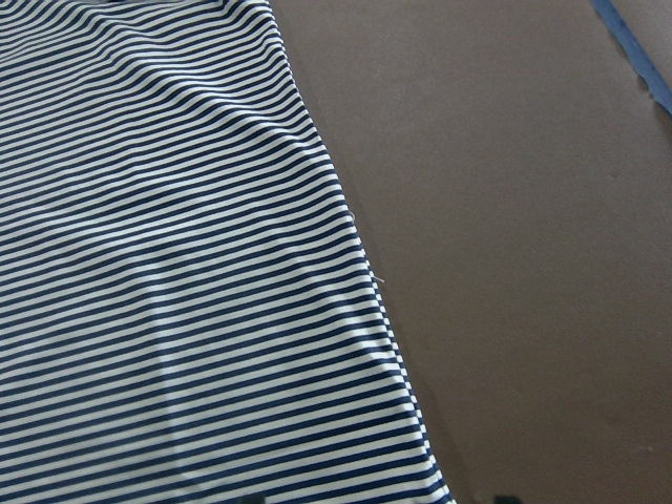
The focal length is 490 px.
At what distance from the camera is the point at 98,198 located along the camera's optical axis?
280 millimetres

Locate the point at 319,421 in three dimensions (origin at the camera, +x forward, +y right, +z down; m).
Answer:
(0.228, -0.008, 0.080)

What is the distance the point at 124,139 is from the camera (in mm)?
287

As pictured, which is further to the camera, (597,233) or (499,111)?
(499,111)

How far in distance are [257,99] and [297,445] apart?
19.3cm

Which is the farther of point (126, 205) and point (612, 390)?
point (126, 205)

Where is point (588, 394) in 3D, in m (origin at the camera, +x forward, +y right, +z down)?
(0.217, 0.112, 0.064)

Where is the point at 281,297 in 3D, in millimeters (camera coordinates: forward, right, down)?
(250, -29, 24)

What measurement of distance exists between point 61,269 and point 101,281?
0.026 meters

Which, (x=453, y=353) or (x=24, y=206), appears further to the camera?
(x=24, y=206)

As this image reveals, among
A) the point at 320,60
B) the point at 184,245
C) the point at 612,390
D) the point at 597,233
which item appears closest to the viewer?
the point at 612,390

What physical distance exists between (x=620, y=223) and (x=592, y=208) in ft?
0.047

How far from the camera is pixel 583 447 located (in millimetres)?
211

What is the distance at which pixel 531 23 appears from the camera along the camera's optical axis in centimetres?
27.9

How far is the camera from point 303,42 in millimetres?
297

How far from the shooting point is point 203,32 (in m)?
0.306

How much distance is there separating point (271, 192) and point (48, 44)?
0.621 feet

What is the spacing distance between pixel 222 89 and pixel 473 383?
216 mm

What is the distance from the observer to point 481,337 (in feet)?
0.759

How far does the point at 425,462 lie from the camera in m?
0.210

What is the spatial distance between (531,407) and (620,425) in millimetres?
37

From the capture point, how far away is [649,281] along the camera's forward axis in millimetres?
227

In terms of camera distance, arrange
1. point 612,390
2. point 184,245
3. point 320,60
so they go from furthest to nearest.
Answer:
point 320,60, point 184,245, point 612,390
